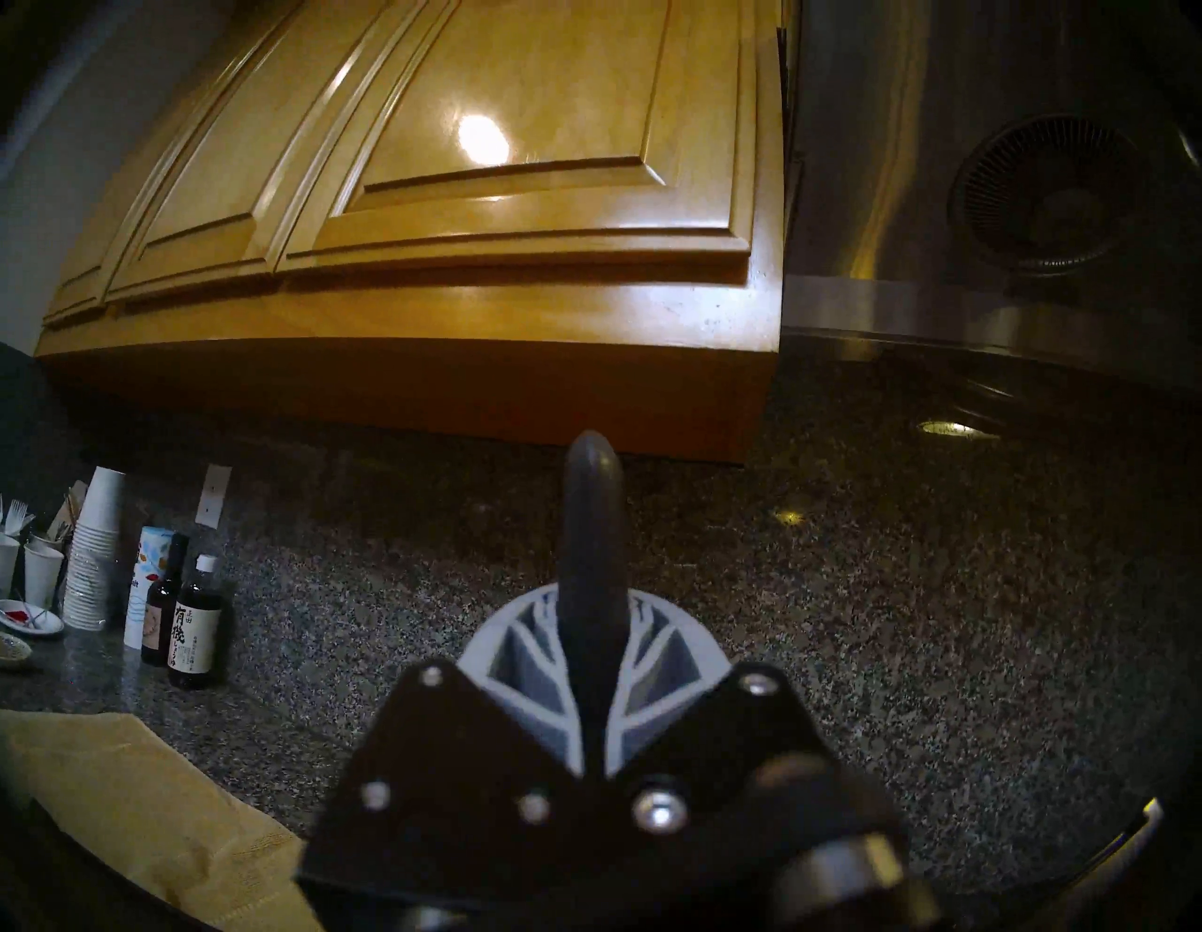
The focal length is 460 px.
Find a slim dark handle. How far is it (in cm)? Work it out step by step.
Location: (594, 603)
Edges: (558, 603), (627, 603)
Apparent size = 627 - 558 = 69 px
True size: about 1.6 cm
Depth = focal length * true size / apparent size = 460 * 1.6 / 69 = 10.7 cm
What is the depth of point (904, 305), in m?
0.471
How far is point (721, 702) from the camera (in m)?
0.071
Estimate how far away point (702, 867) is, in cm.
4.4
